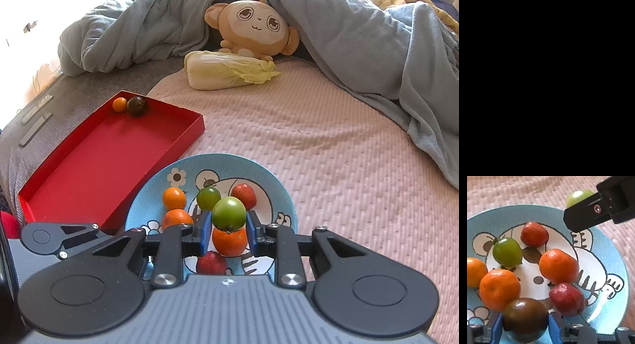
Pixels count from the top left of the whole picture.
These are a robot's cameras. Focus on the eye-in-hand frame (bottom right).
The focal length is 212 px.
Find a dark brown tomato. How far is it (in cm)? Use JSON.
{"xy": [525, 319], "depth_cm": 14.4}
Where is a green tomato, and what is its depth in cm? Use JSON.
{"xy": [506, 251], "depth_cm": 22.2}
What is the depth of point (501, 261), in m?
0.225
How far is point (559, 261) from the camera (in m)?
0.202
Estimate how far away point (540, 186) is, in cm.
34.5
